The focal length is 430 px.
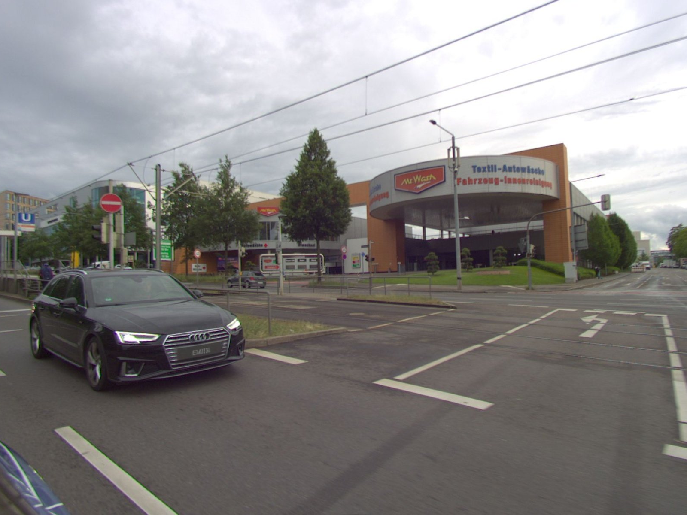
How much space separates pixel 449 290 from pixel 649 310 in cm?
1817

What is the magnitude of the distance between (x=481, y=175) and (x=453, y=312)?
45.0 metres

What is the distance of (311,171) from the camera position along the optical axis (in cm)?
3876

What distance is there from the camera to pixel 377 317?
13.5 metres

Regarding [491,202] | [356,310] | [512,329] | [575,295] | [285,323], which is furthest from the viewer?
[491,202]

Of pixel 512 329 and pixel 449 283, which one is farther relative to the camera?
pixel 449 283

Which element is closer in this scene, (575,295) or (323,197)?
(575,295)

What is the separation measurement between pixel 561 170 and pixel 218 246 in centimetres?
4882

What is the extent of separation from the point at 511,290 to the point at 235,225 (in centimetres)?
3012

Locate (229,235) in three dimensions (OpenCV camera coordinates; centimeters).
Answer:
(-1239, -234, 4706)

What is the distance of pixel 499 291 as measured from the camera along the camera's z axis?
100 ft

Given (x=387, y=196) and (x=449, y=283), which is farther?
(x=387, y=196)

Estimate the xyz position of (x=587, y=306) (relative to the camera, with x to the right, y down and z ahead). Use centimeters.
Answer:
(938, 184, 1618)

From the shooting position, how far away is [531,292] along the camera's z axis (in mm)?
29559

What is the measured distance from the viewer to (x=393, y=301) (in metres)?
18.1

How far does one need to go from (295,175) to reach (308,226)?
4538 millimetres

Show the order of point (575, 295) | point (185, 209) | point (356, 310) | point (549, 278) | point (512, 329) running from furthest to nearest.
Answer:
point (185, 209) > point (549, 278) > point (575, 295) > point (356, 310) > point (512, 329)

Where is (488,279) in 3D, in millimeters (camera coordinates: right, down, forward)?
(12851, 1892, 37354)

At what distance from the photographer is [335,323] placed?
477 inches

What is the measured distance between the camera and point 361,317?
43.5ft

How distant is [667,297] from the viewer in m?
20.9

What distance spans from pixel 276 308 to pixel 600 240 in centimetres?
6656

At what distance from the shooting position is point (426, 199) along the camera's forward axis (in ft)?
190
